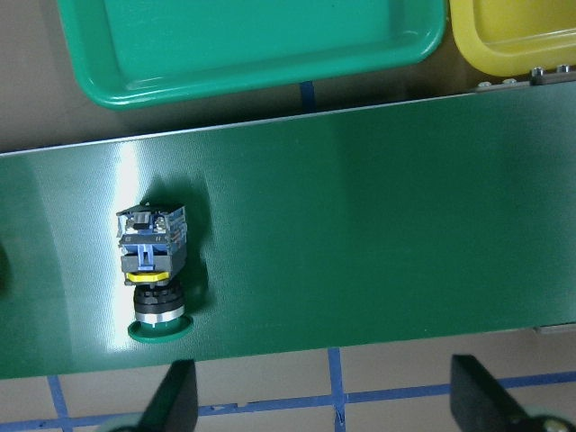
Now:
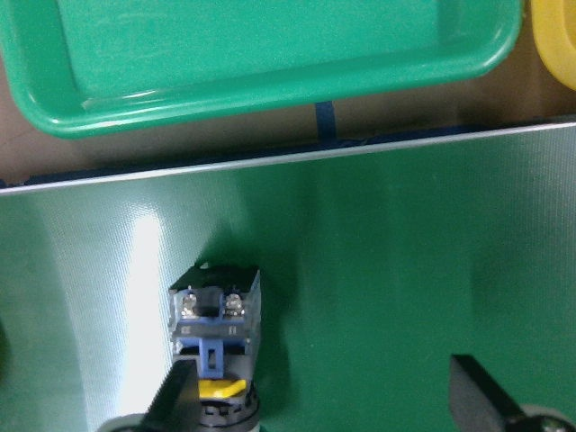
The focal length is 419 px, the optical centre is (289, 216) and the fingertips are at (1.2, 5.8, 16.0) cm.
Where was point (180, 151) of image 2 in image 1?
[196, 119]
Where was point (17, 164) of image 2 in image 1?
[72, 131]
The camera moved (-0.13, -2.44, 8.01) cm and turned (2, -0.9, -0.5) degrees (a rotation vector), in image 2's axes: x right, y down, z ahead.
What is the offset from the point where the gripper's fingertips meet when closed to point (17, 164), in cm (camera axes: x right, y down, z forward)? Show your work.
In image 1: (72, 131)
Lens distortion: small
With the camera's turn undone = (72, 131) rotated by (-2, 0.9, 0.5) degrees = (82, 145)
Disparity in x = 82 - 17 = 65 px
Pixels from centre = 82 - 289 = -207 px
Depth = (focal length * move right - pixels from centre * move ahead) / disparity = (419 * (-0.13) - (-207) * 8.01) / 65 = (-54.47 - (-1658.07)) / 65 = 1603.6 / 65 = 24.7 cm
Right of the camera = (x - centre x) * depth / focal length = (17 - 289) * 24.7 / 419 = -16.0 cm
Down from the camera = (y - centre y) * depth / focal length = (164 - 216) * 24.7 / 419 = -3.1 cm
Offset = (right, down, depth) - fingertips = (-16.0, -3.1, 24.7) - (1.2, 5.8, 16.0) = (-17.2, -8.9, 8.7) cm
Would the fingertips close on that exact spot? no
